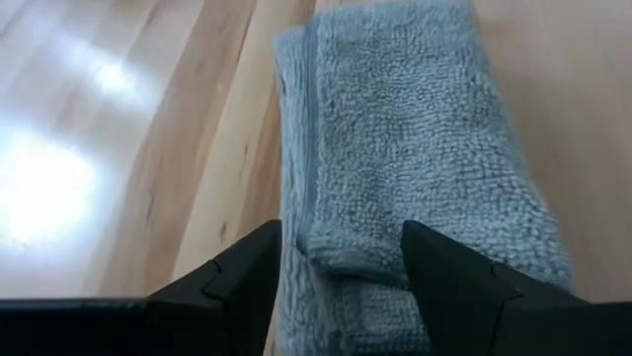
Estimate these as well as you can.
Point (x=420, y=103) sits 126 mm from the camera.
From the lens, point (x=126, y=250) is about 153 mm away.
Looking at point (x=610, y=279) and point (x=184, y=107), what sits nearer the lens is point (x=610, y=279).
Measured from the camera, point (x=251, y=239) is 86 mm away.
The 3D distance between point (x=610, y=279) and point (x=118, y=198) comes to 221 mm.
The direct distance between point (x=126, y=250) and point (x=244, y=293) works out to 117 mm.
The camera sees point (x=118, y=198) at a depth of 169 mm.
